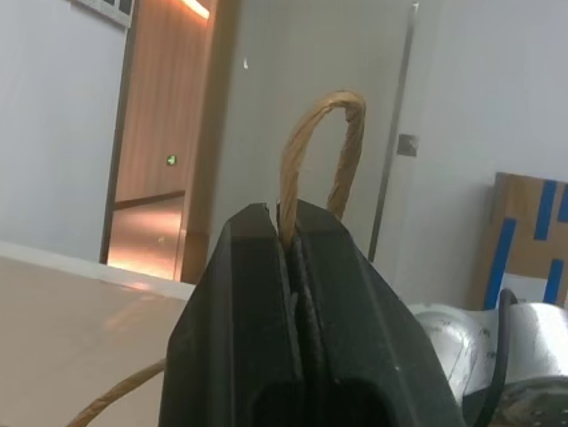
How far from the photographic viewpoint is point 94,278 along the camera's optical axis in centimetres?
84.2

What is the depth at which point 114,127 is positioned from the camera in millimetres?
1355

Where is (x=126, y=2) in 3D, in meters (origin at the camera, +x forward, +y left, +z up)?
(1.299, 0.405, 0.545)

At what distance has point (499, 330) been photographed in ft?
1.040

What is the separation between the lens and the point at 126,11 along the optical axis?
1.309 meters

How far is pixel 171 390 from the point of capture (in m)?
0.064

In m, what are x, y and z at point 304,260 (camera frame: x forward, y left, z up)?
(0.072, -0.003, -0.006)

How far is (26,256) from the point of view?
871 millimetres

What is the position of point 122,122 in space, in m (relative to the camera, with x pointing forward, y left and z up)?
(1.377, 0.435, 0.247)

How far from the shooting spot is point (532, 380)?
296mm

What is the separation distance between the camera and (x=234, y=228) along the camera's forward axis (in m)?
0.078

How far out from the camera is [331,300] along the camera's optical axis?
0.216 ft
